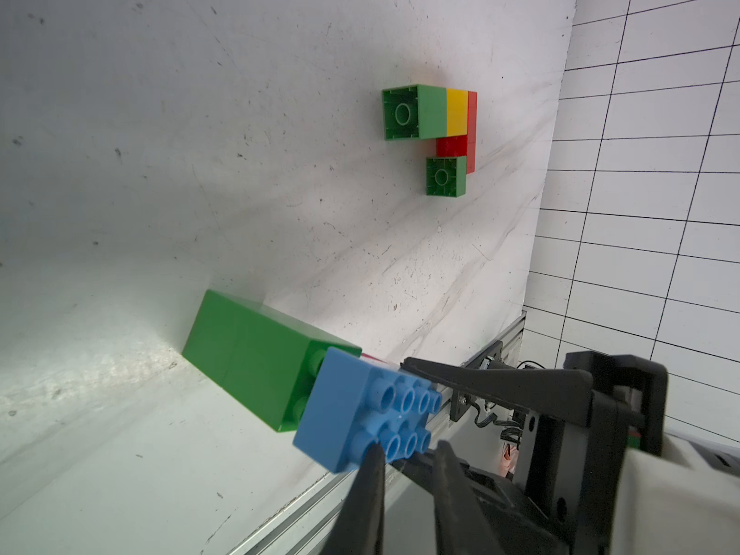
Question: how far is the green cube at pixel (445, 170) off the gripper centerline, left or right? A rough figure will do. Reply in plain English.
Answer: Centering the tool tip on the green cube at pixel (445, 170) calls for a sideways translation of 0.04m to the right.

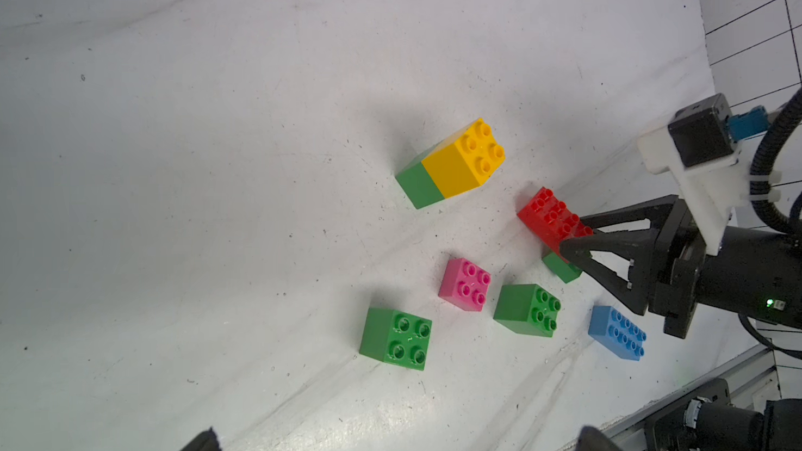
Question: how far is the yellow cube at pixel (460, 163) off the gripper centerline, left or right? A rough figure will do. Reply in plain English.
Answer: Centering the tool tip on the yellow cube at pixel (460, 163) calls for a sideways translation of 0.05m to the right.

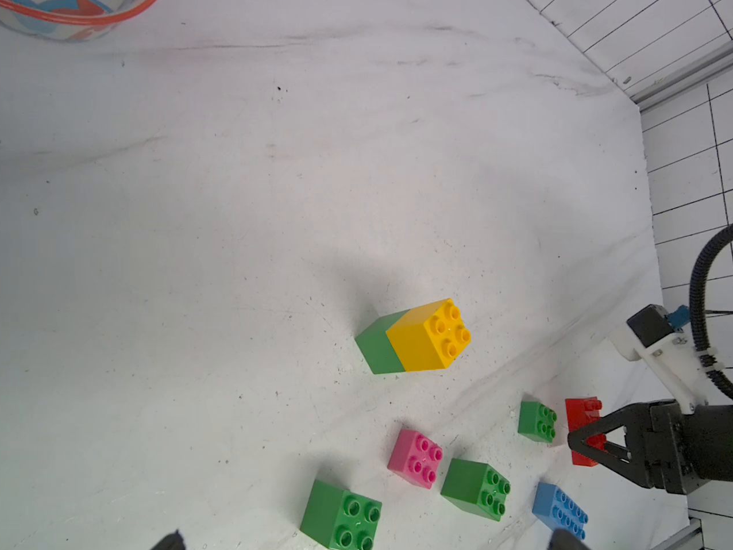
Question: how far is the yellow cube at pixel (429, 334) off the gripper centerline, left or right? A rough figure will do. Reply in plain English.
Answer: Centering the tool tip on the yellow cube at pixel (429, 334) calls for a sideways translation of 0.05m to the right.

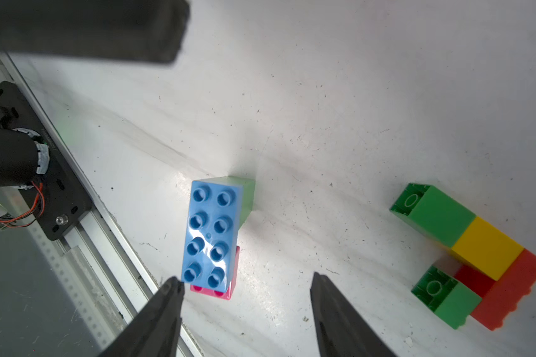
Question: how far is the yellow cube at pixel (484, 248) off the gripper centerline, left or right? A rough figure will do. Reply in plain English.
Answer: Centering the tool tip on the yellow cube at pixel (484, 248) calls for a sideways translation of 0.19m to the right.

